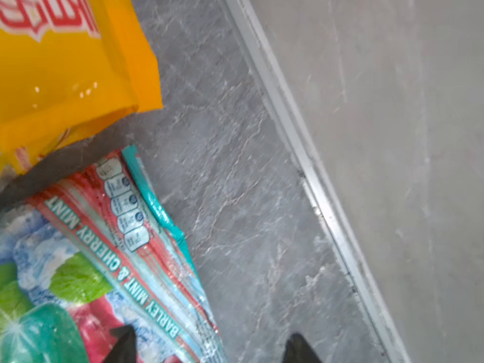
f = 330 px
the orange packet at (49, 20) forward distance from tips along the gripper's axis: 4.3cm
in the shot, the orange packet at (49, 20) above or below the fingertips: above
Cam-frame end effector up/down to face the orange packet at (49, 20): up
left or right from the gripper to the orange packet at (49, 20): left
